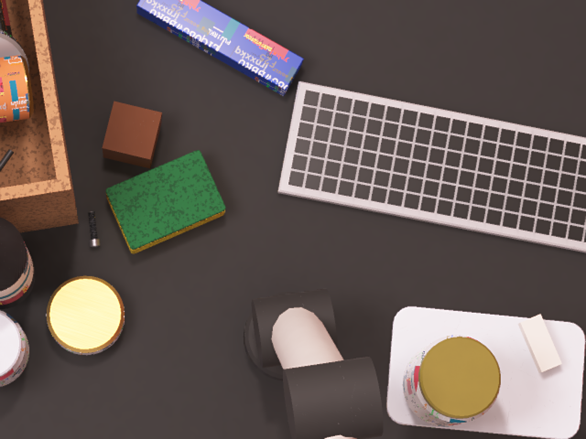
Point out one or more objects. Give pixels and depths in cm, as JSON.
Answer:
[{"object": "jar", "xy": [451, 380], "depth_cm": 176.9}, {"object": "keyboard", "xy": [437, 166], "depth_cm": 212.5}]

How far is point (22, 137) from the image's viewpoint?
210.8 centimetres

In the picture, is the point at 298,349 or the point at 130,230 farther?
the point at 130,230

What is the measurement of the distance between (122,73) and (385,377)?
45.5 centimetres

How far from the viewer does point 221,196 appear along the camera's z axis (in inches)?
83.38

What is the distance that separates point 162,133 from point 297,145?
0.503 feet

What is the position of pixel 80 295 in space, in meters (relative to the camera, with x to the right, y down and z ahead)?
(-0.233, 0.084, 2.053)

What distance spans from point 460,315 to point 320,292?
0.17 m

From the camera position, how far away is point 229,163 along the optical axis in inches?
83.64

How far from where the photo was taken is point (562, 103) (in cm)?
216.6

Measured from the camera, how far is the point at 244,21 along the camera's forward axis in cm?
215.2

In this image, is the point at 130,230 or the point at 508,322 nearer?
the point at 508,322

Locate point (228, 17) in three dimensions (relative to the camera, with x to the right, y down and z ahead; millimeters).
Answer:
(-73, -228, 2116)

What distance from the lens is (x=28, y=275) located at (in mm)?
1999

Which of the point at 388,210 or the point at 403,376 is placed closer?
the point at 403,376

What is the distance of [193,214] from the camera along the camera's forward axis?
2.07 metres

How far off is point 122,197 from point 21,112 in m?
0.20

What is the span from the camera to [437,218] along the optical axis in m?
2.12
